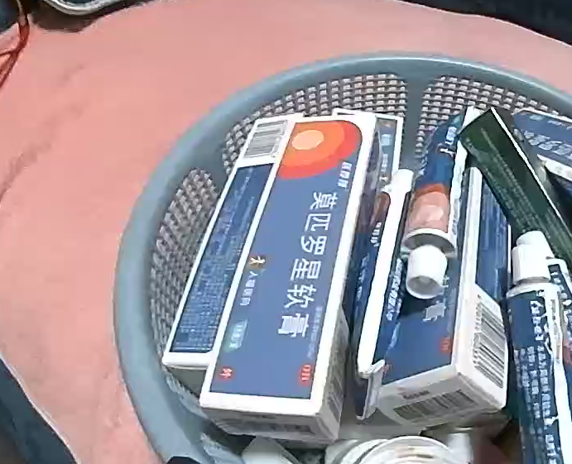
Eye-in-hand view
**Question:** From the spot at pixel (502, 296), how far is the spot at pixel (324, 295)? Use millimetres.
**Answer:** I'd say 58 mm.

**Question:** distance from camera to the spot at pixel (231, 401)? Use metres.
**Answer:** Maybe 0.126 m.

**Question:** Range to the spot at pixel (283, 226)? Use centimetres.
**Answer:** It's about 16.2 cm away.

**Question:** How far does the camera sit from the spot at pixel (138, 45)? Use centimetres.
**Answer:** It's 39.7 cm away.

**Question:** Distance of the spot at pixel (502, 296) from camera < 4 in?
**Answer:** no

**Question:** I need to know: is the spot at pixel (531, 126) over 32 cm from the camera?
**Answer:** no

